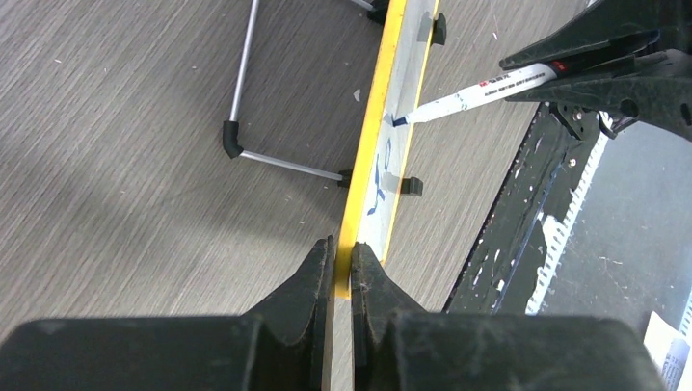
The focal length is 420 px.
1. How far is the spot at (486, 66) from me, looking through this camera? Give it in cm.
Its depth is about 42.7 centimetres.
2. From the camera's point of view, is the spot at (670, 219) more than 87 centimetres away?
no
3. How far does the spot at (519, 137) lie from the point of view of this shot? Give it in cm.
Estimated at 45.5 centimetres.
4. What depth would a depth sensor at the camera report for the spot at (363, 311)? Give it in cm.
Roughly 8.3 centimetres from the viewpoint.
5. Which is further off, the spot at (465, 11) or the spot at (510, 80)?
Looks like the spot at (465, 11).
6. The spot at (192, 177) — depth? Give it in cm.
Close to 28.8 centimetres.
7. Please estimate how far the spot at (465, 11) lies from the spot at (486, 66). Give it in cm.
Estimated: 5.9 centimetres.
